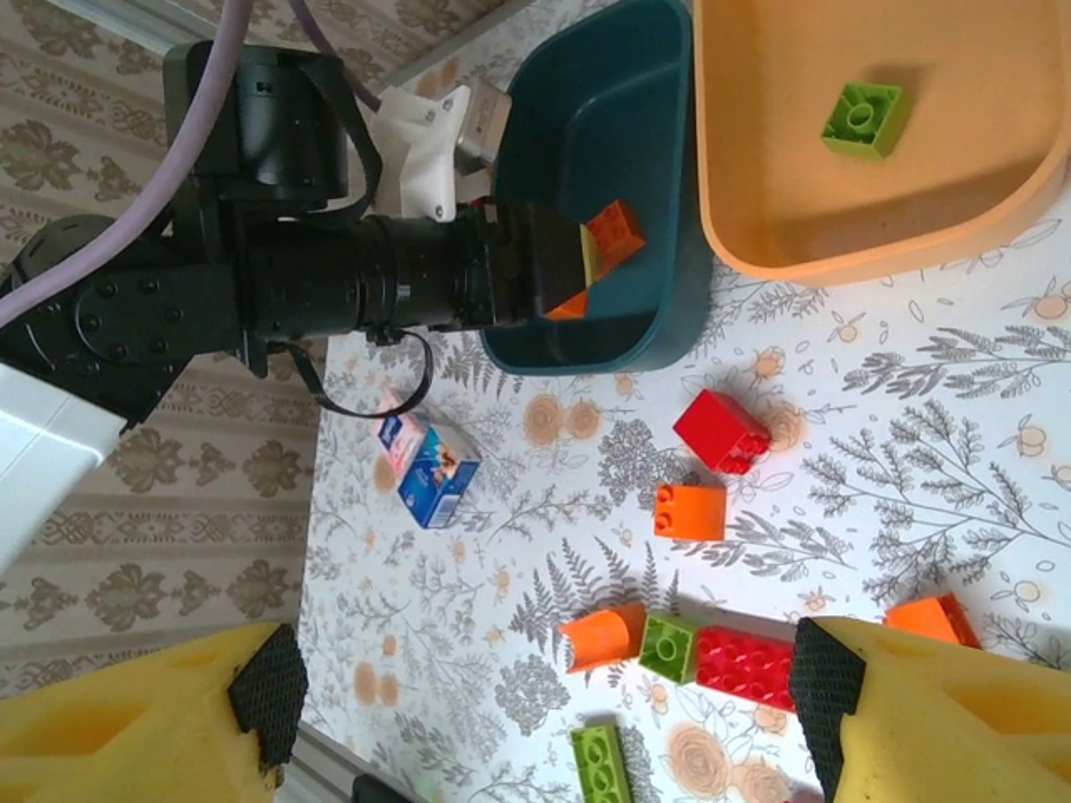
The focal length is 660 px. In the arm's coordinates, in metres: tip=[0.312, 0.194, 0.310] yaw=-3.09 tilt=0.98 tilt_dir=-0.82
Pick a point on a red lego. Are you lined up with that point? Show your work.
Red lego: pixel (727, 439)
Spot straight below the gripper: (989, 581)
Offset right in the picture ~ -0.107 m
Offset up in the picture ~ 0.079 m
Picture right, in the arm's axes = (cos(yaw), sin(yaw)) = (cos(-3.09), sin(-3.09)) = (-0.999, -0.052)
Picture up, in the arm's axes = (-sin(yaw), cos(yaw)) = (0.052, -0.999)
Move = offset right * picture right + offset up * picture up = -0.107 * (-0.999, -0.052) + 0.079 * (0.052, -0.999) = (0.111, -0.073) m
Target = tip + move = (0.312, 0.194) + (0.111, -0.073) = (0.423, 0.121) m
Distance to move = sqrt(0.111**2 + (-0.073)**2) = 0.133 m
Lined up (within 0.02 m)? 0.133 >= 0.02, so no
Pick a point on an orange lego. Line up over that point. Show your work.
Orange lego: pixel (690, 514)
Spot straight below the gripper: (989, 581)
Offset right in the picture ~ -0.139 m
Offset up in the picture ~ 0.040 m
Picture right, in the arm's axes = (cos(yaw), sin(yaw)) = (cos(-3.09), sin(-3.09)) = (-0.999, -0.052)
Picture up, in the arm's axes = (-sin(yaw), cos(yaw)) = (0.052, -0.999)
Move = offset right * picture right + offset up * picture up = -0.139 * (-0.999, -0.052) + 0.040 * (0.052, -0.999) = (0.141, -0.033) m
Target = tip + move = (0.312, 0.194) + (0.141, -0.033) = (0.453, 0.161) m
Distance to move = sqrt(0.141**2 + (-0.033)**2) = 0.145 m
Already lined up (within 0.02 m)? 0.145 >= 0.02, so no
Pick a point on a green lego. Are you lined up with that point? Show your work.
Green lego: pixel (864, 126)
Spot straight below the gripper: (989, 581)
Offset right in the picture ~ -0.012 m
Offset up in the picture ~ 0.231 m
Picture right, in the arm's axes = (cos(yaw), sin(yaw)) = (cos(-3.09), sin(-3.09)) = (-0.999, -0.052)
Picture up, in the arm's axes = (-sin(yaw), cos(yaw)) = (0.052, -0.999)
Move = offset right * picture right + offset up * picture up = -0.012 * (-0.999, -0.052) + 0.231 * (0.052, -0.999) = (0.024, -0.230) m
Target = tip + move = (0.312, 0.194) + (0.024, -0.230) = (0.336, -0.036) m
Distance to move = sqrt(0.024**2 + (-0.230)**2) = 0.231 m
Lined up (within 0.02 m)? 0.231 >= 0.02, so no
